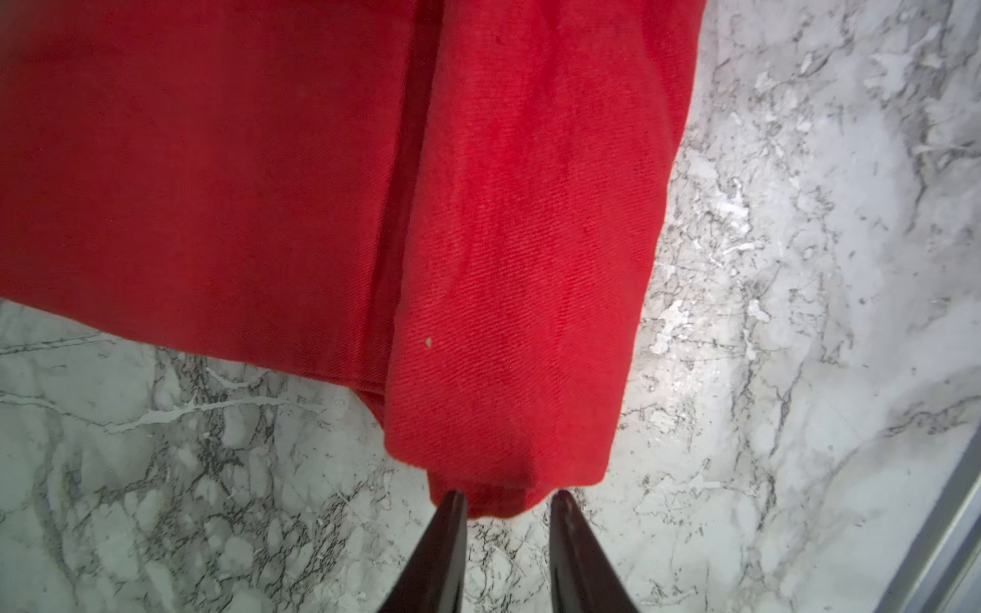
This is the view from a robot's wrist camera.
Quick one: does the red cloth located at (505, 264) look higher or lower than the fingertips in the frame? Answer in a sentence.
In the frame, the red cloth located at (505, 264) appears higher than the fingertips.

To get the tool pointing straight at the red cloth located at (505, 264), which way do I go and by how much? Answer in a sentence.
Move 0.1 centimeters to the right and 4.9 centimeters up.

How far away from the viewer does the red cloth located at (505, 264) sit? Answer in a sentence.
It's 11.6 centimeters away.

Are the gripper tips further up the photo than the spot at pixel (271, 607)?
Yes.

